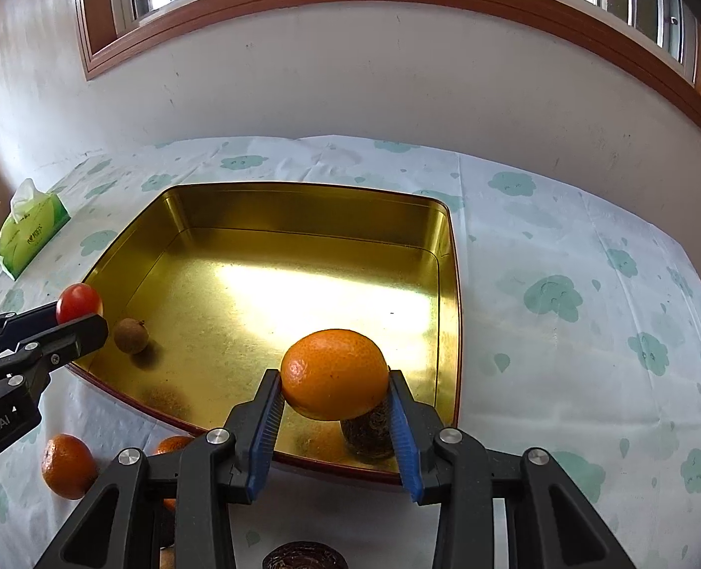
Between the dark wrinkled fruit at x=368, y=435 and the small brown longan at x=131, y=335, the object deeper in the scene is the small brown longan.
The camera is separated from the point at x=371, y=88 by 43.5 cm.
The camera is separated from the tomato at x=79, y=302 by 11.2 cm.
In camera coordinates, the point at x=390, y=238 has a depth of 23.0 cm.
